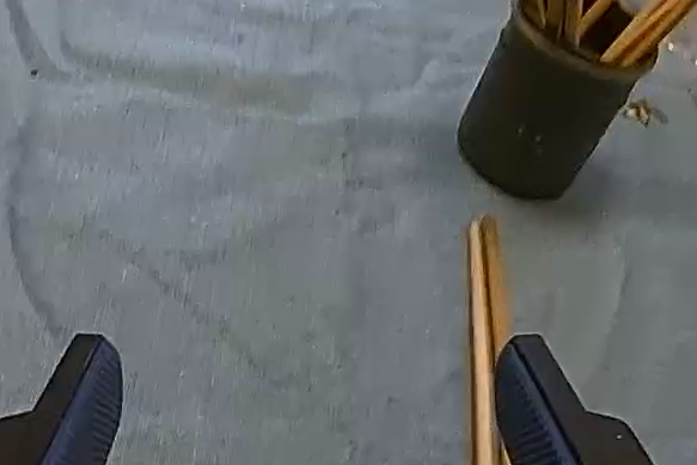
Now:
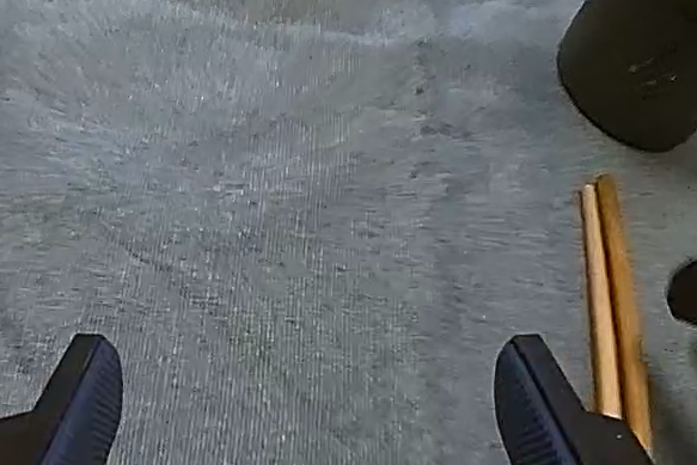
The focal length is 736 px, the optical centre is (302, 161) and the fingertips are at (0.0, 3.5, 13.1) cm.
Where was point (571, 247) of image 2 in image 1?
[458, 269]
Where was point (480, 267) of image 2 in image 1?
[386, 282]
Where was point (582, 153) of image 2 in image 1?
[472, 200]
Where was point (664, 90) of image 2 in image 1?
[538, 152]
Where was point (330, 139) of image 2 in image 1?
[276, 188]
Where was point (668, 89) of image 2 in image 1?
[541, 150]
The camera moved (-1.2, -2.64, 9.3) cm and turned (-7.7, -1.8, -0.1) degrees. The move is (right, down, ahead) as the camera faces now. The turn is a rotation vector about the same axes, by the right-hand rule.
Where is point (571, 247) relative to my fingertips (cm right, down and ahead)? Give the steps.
In image 1: (458, 269)
Lens distortion: too large to triangulate
Depth ≈ 25.2 cm
Right of the camera ≈ 9.7 cm
Down from the camera ≈ 3.1 cm
From the fingertips = (right, down, depth) - fingertips = (9.7, 3.1, 25.2) - (0.0, 3.5, 13.1) = (9.7, -0.4, 12.1) cm
Is that point where the fingertips would close? no
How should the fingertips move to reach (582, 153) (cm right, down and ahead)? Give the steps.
In image 1: (472, 200)
Lens distortion: too large to triangulate
Depth ≈ 28.3 cm
Right of the camera ≈ 11.4 cm
Down from the camera ≈ -0.3 cm
From the fingertips = (right, down, depth) - fingertips = (11.4, -0.3, 28.3) - (0.0, 3.5, 13.1) = (11.4, -3.8, 15.2) cm
Is that point where the fingertips would close? no
